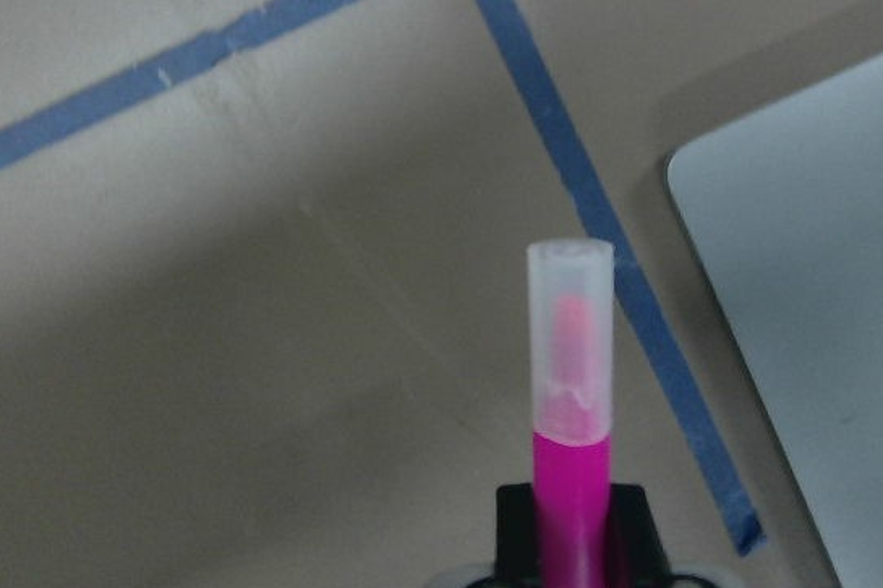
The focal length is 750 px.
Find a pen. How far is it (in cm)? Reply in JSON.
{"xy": [569, 271], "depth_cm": 13.7}
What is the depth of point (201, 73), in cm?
20.7
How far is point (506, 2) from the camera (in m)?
0.207
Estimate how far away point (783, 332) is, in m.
0.217
